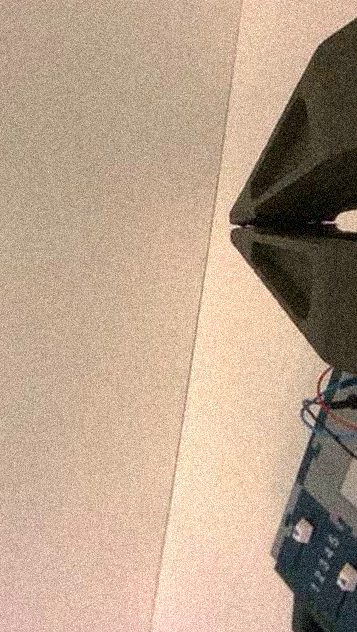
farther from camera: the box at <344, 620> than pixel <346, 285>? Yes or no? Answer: yes
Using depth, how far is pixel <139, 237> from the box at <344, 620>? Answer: approx. 17.9 inches
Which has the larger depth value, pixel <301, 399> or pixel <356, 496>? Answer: pixel <301, 399>
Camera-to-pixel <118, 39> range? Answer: approx. 21.7 inches
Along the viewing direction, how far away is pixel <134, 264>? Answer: approx. 26.2 inches
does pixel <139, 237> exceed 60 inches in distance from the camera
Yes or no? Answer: no
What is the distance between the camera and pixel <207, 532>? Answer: approx. 30.3 inches
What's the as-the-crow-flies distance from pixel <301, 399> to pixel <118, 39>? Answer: approx. 17.9 inches
